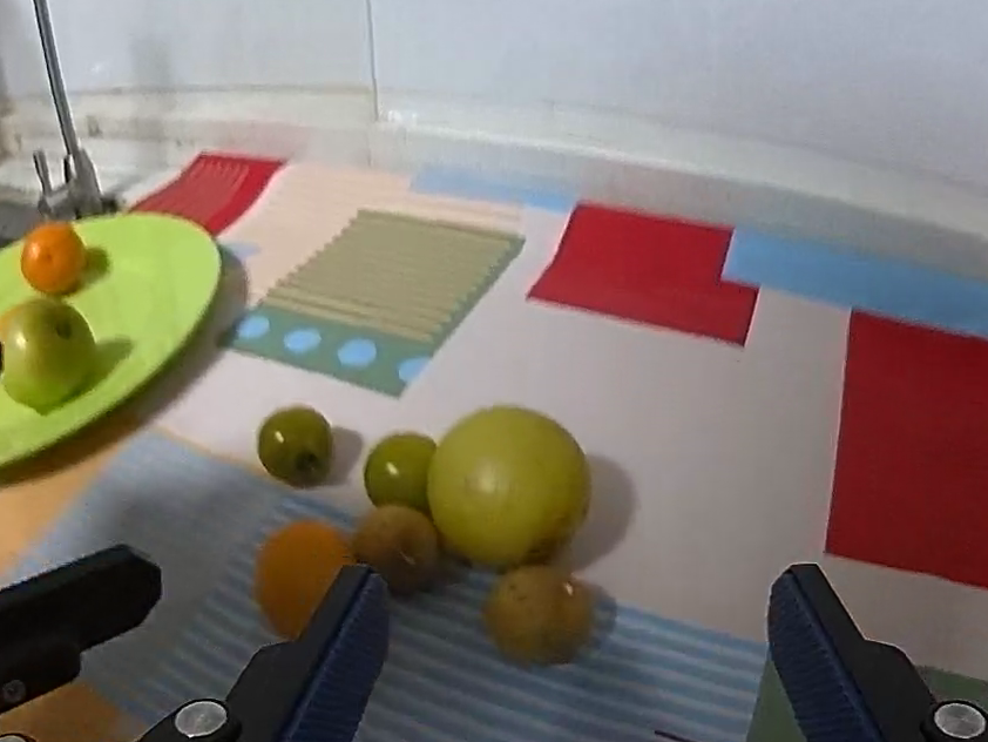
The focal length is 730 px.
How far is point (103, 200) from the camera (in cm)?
45.8
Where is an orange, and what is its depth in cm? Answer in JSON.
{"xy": [297, 565], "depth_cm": 18.7}
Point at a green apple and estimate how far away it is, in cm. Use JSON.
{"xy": [49, 352], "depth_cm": 24.3}
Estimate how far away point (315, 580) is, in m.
0.185
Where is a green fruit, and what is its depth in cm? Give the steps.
Location: (506, 480)
Edges: (427, 487), (589, 487)
Size in the image = 589 - 427 = 162 px
Real size ~ 4.7 cm
Depth = focal length * real size / size in the image = 730 * 4.7 / 162 = 21.2 cm
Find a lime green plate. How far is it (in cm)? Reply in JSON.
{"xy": [147, 289], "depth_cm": 33.5}
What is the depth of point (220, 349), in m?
0.307
